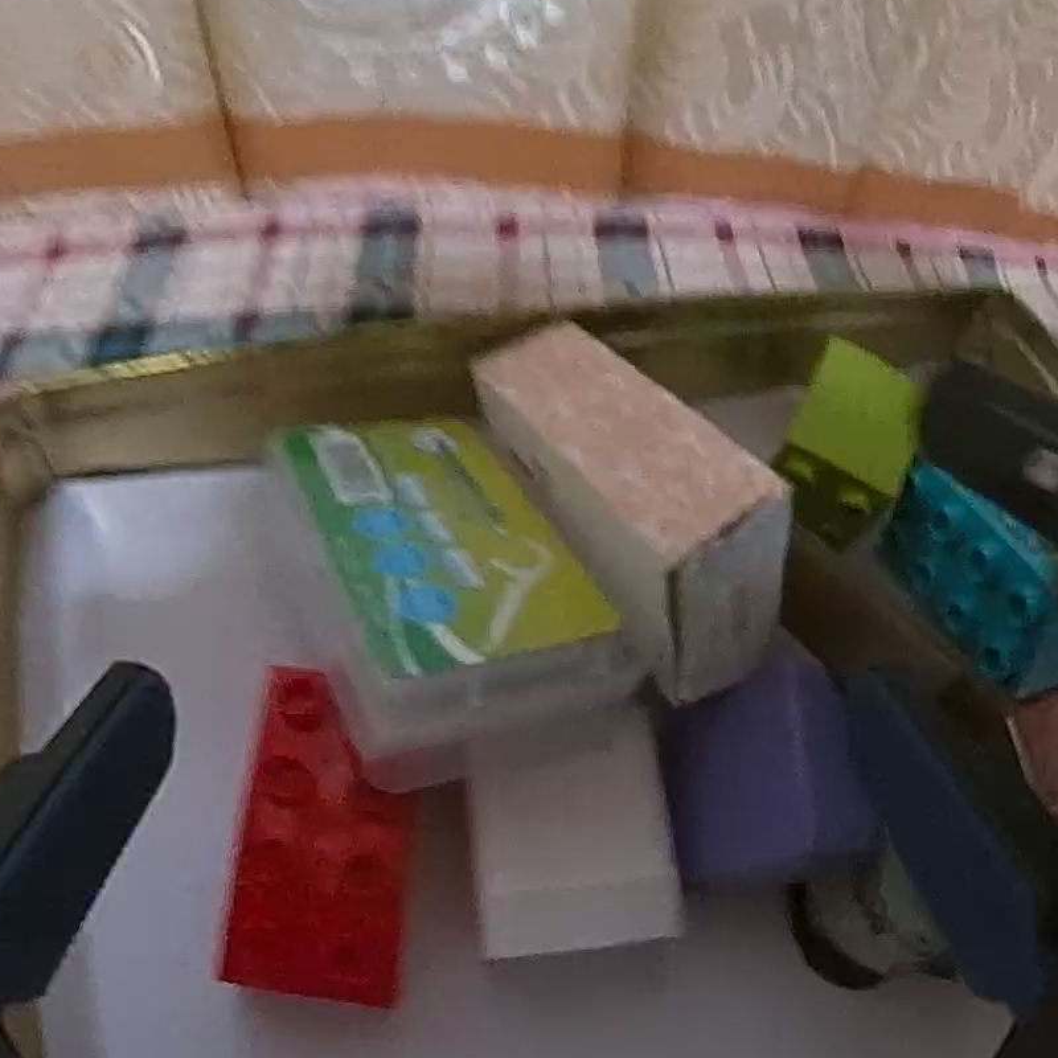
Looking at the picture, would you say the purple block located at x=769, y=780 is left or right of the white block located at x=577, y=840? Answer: right
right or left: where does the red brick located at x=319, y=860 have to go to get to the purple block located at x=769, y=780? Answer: right
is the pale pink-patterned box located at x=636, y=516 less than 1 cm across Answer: no
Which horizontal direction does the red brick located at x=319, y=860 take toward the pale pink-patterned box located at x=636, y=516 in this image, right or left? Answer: right
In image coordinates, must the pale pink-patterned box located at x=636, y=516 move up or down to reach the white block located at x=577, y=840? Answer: down
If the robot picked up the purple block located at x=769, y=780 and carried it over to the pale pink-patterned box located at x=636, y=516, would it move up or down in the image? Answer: up
